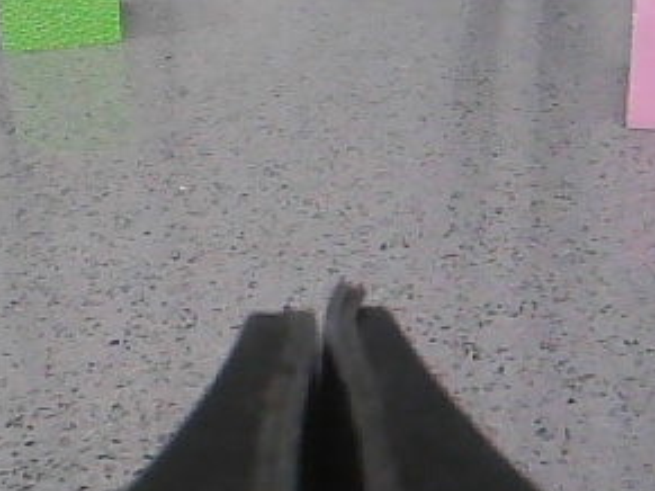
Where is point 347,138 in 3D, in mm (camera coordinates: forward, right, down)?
(428, 8, -42)

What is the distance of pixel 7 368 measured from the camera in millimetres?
299

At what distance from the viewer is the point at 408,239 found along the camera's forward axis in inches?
13.82

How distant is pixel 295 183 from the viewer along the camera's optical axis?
394mm

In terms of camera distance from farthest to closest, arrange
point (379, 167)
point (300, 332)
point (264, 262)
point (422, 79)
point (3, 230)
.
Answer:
point (422, 79) → point (379, 167) → point (3, 230) → point (264, 262) → point (300, 332)

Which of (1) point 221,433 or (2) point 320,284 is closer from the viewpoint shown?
(1) point 221,433

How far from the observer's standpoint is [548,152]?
1.333 ft

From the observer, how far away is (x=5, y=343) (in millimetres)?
310

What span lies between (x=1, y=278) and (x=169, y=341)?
7.1cm

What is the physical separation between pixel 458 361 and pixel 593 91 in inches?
8.32

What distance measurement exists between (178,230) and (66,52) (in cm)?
22.7

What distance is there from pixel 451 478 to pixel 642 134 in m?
0.35

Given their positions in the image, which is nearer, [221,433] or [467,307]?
[221,433]

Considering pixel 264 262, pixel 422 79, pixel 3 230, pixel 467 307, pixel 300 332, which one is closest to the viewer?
pixel 300 332

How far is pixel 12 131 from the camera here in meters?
0.46

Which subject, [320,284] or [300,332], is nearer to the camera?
[300,332]

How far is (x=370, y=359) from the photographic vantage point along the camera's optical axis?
0.350ft

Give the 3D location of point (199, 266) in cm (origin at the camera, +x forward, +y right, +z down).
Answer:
(34.1, -3.9, 0.6)

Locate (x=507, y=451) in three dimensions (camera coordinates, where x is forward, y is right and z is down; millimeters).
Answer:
(257, 41, 46)

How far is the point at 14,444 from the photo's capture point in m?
0.27

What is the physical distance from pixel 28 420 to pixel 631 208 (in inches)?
7.85

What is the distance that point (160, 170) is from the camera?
411mm

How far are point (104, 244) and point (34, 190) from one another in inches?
2.27
